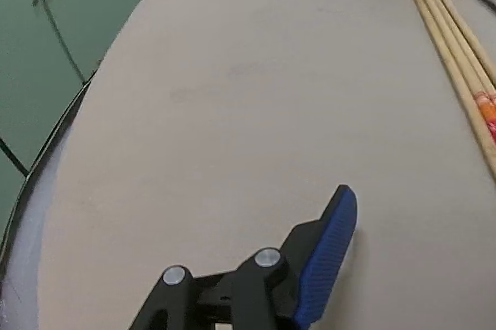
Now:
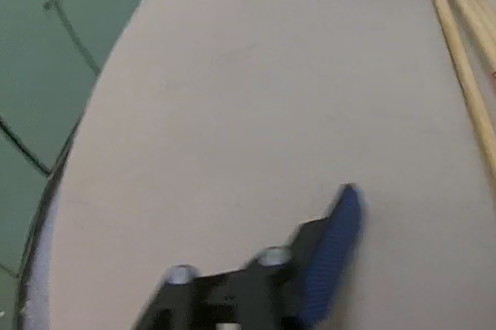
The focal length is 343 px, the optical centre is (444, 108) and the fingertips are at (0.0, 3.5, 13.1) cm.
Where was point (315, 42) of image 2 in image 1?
[312, 61]
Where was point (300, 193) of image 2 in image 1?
[298, 201]
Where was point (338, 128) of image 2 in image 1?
[334, 142]
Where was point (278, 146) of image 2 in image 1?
[277, 156]
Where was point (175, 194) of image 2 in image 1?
[174, 200]
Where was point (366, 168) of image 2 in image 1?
[361, 178]
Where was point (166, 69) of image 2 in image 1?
[165, 78]
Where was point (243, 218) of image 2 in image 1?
[243, 223]
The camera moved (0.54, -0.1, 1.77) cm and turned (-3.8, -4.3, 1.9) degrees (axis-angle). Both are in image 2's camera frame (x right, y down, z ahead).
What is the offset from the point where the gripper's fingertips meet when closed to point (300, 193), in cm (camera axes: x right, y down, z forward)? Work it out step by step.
In image 1: (298, 201)
Lens distortion: large, but it mostly cancels out here
Without the rotation = (298, 201) rotated by (3.8, 4.3, -1.9) degrees = (332, 179)
Shift in x = 332 - 300 = 32 px
Pixels from centre = 332 - 444 = -112 px
Depth = (focal length * move right - pixels from centre * move ahead) / shift = (343 * 0.54 - (-112) * 1.77) / 32 = (185.22 - (-198.24)) / 32 = 383.46 / 32 = 12.0 cm
Right of the camera: about -5.5 cm
Down from the camera: about 3.3 cm
Offset = (right, down, depth) - fingertips = (-5.5, 3.3, 12.0) - (0.0, 3.5, 13.1) = (-5.5, -0.2, -1.1) cm
Would closing now pinch that exact spot? no
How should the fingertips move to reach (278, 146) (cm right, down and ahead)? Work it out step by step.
In image 1: (277, 156)
Lens distortion: large, but it mostly cancels out here
Without the rotation = (277, 156) rotated by (3.8, 4.3, -1.9) degrees = (310, 137)
Shift in x = 310 - 278 = 32 px
Pixels from centre = 310 - 444 = -134 px
Depth = (focal length * move right - pixels from centre * move ahead) / shift = (343 * 0.54 - (-134) * 1.77) / 32 = (185.22 - (-237.18)) / 32 = 422.4 / 32 = 13.2 cm
Right of the camera: about -7.0 cm
Down from the camera: about 1.6 cm
Offset = (right, down, depth) - fingertips = (-7.0, 1.6, 13.2) - (0.0, 3.5, 13.1) = (-7.0, -1.9, 0.1) cm
Would closing now pinch that exact spot? no
